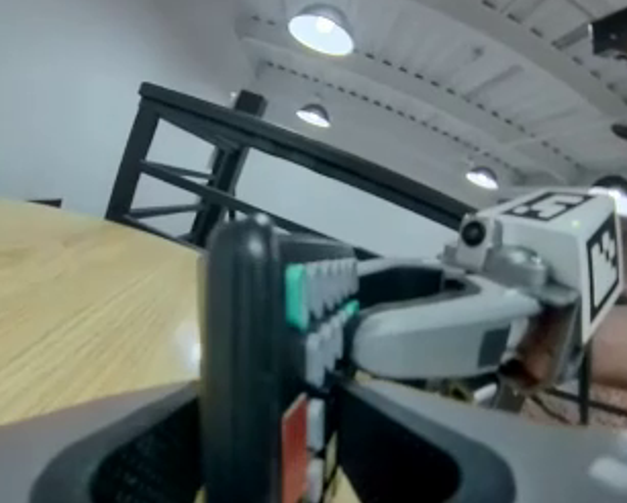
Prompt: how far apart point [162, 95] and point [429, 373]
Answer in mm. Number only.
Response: 883

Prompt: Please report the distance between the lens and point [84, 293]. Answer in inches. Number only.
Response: 7.1

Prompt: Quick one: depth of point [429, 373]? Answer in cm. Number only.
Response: 13.6

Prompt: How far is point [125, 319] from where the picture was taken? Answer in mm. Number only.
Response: 180

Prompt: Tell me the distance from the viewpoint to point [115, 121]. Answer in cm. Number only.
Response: 220.6

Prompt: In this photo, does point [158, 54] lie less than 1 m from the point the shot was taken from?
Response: No.

